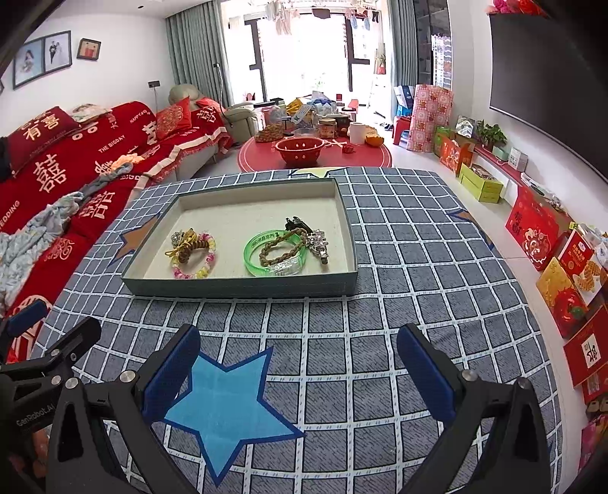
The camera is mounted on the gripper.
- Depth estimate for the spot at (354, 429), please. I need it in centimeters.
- 14.4 centimeters.
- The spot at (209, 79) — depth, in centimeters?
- 234.1 centimeters.
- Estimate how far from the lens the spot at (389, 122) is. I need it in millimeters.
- 2836 millimeters.
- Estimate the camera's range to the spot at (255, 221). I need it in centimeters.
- 34.8 centimeters.
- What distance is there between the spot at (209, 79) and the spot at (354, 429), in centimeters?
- 363.4 centimeters.
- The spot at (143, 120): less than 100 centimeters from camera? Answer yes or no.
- No.
